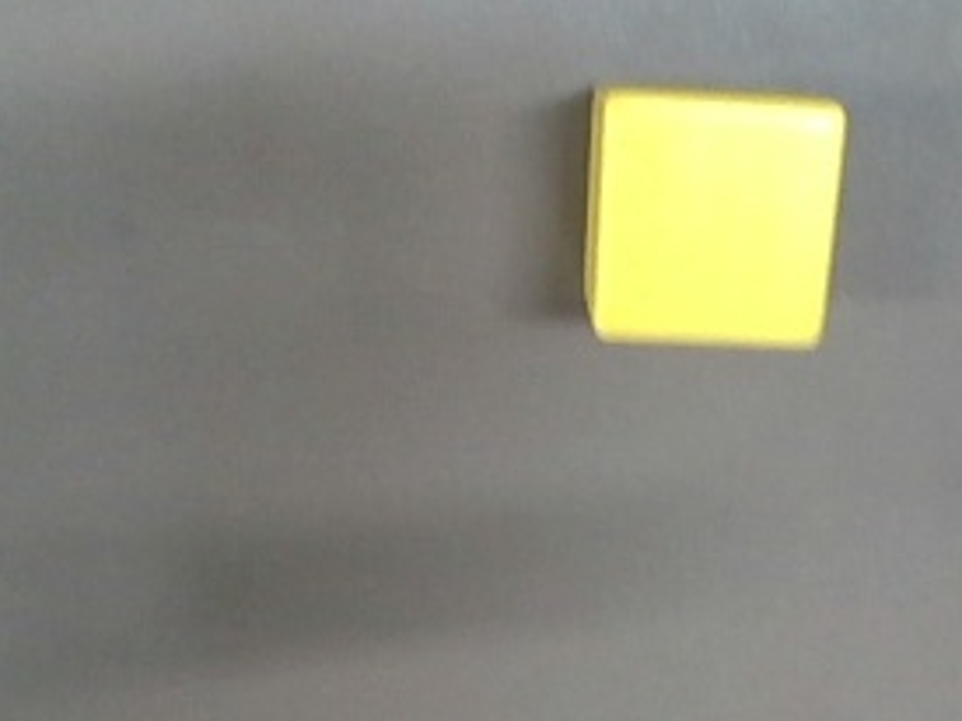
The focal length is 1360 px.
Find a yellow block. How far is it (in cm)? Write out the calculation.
Position in the image: (708, 183)
Opposite edges: (709, 341), (720, 93)
Size in the image = sqrt((720 - 709)^2 + (341 - 93)^2) = 248 px
True size ≈ 5.0 cm
Depth = focal length * true size / size in the image = 1360 * 5.0 / 248 = 27.4 cm
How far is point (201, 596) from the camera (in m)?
0.35
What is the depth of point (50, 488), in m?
0.34
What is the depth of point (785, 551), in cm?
35.0
